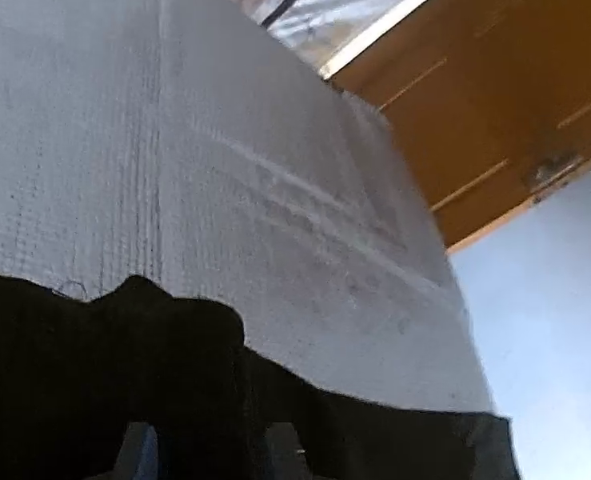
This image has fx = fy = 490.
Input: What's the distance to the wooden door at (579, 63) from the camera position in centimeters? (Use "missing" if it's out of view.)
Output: 121.9
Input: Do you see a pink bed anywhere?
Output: No.
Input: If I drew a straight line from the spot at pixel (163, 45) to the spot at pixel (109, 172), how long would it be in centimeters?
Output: 18.6
